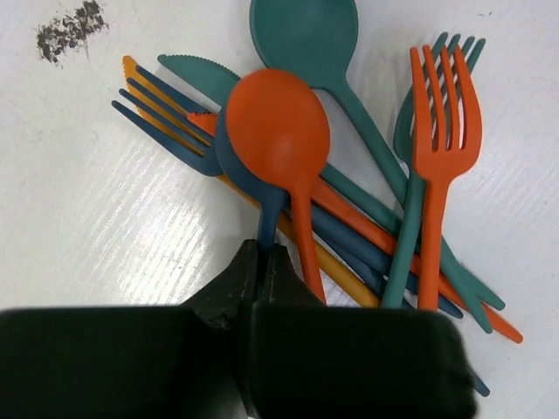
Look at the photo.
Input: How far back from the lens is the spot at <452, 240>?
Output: about 15.9 cm
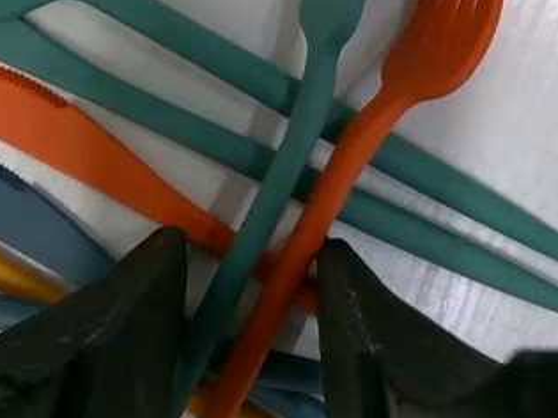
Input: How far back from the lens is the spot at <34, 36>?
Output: about 13.8 cm
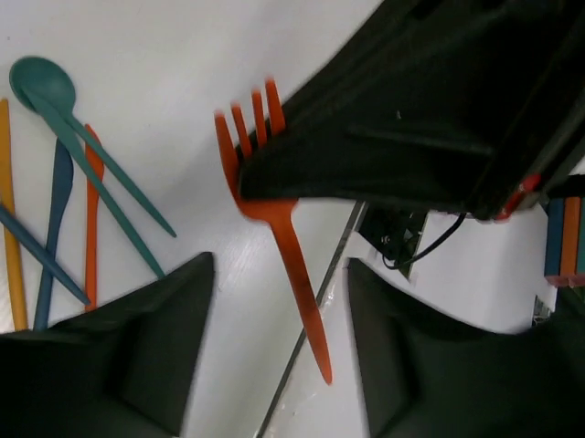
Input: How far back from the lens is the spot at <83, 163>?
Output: about 28.8 cm
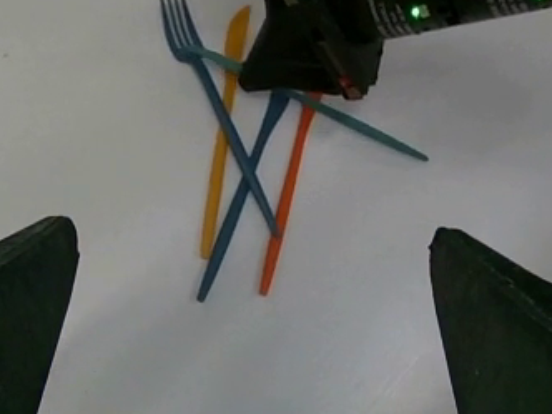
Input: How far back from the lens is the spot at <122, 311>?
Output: about 37.8 cm
